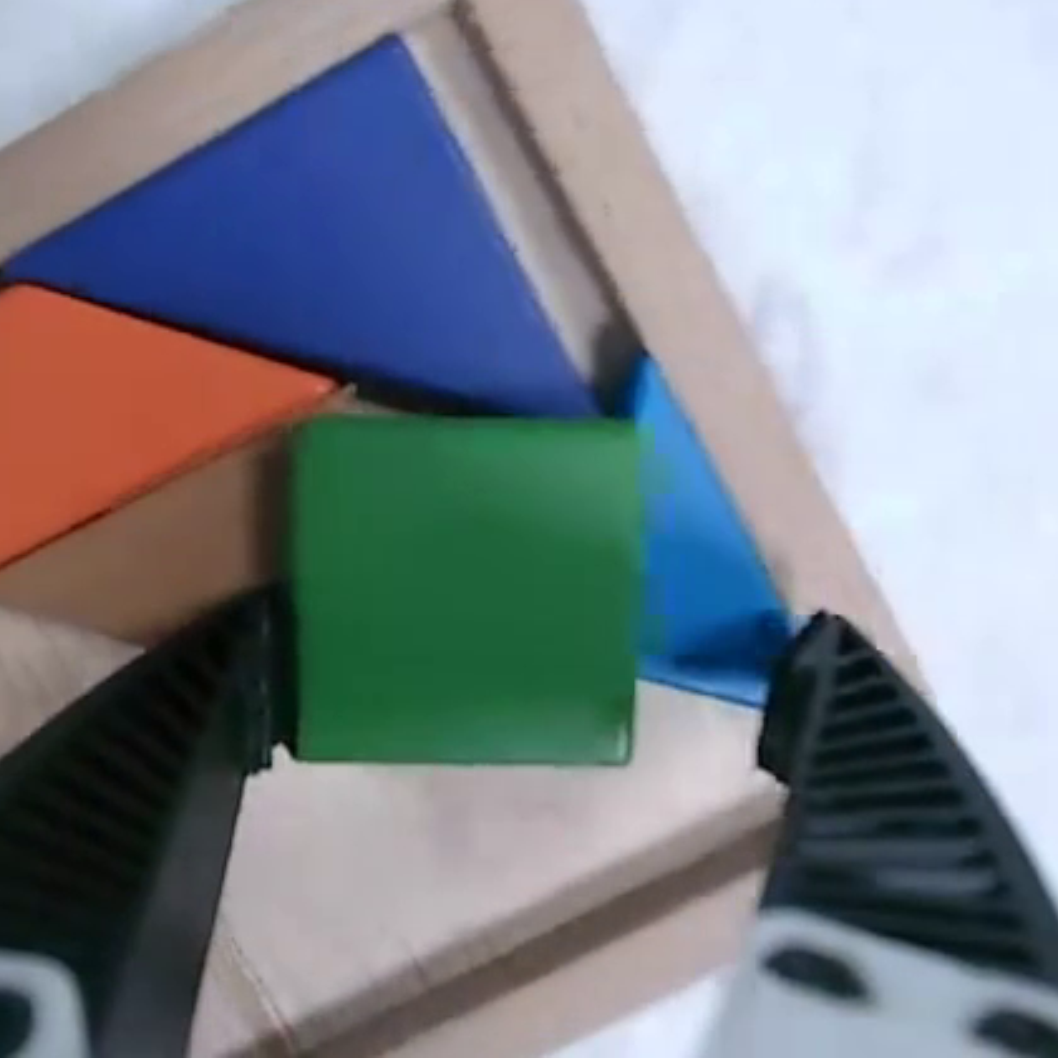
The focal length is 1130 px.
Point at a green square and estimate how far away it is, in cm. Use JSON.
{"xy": [467, 552], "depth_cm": 12.8}
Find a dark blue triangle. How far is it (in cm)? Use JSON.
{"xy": [328, 238], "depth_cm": 12.6}
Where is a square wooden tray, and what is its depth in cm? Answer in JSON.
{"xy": [411, 908], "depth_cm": 14.8}
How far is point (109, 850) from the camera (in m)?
0.091
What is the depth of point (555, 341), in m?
0.128
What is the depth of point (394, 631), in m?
0.129
